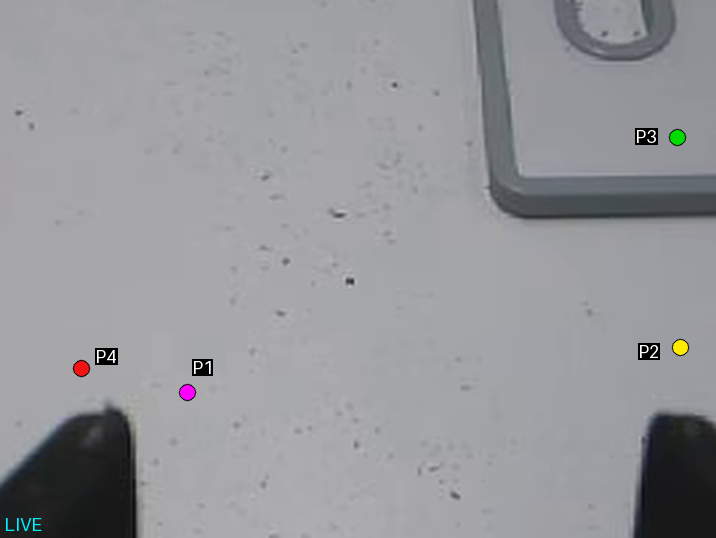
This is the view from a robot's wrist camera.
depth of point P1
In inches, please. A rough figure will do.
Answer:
15 inches.
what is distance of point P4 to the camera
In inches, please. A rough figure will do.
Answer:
15 inches.
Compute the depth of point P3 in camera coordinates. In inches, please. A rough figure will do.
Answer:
16 inches.
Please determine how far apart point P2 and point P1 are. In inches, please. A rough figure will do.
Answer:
6 inches.
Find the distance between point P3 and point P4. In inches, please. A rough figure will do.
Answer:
8 inches.
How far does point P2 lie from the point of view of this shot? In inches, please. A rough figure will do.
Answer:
15 inches.
